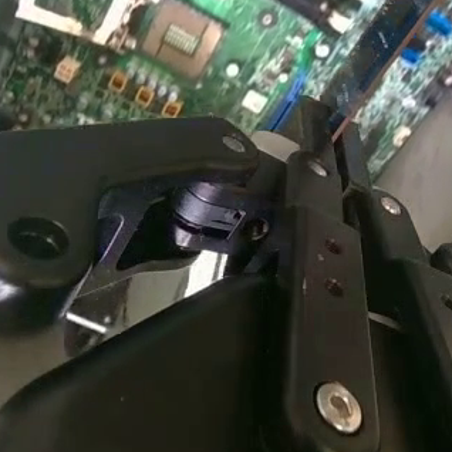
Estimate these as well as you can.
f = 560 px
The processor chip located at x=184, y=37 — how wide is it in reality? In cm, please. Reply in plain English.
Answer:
Measured across, the processor chip located at x=184, y=37 comes to 4.1 centimeters.
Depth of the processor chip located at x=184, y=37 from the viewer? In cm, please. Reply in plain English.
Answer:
Measured from the camera, the processor chip located at x=184, y=37 is 34.2 centimeters away.
